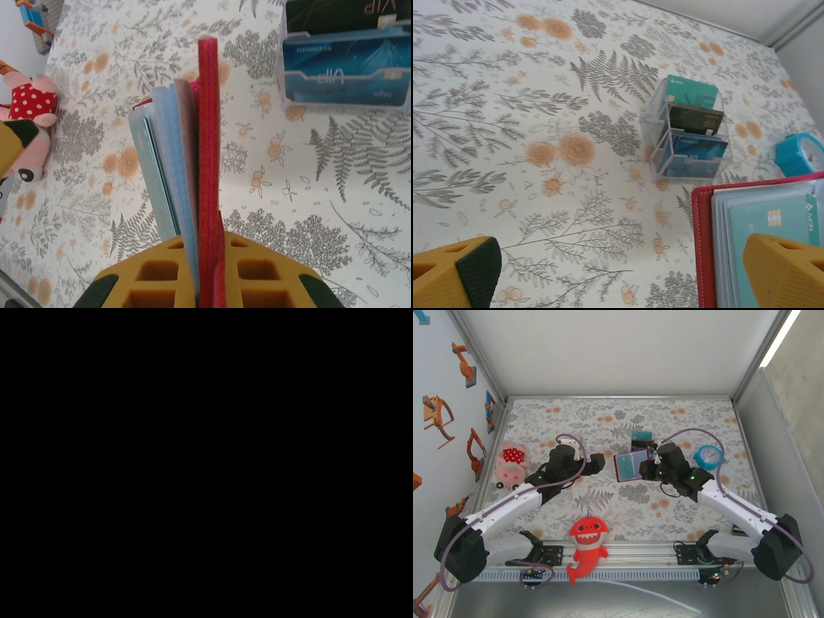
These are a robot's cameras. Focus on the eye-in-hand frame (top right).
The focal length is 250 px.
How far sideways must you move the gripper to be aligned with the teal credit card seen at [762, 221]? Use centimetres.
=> 9.4 centimetres right
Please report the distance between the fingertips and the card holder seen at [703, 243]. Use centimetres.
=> roughly 10.1 centimetres
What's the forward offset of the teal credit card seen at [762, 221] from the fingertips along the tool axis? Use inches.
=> roughly 2.4 inches
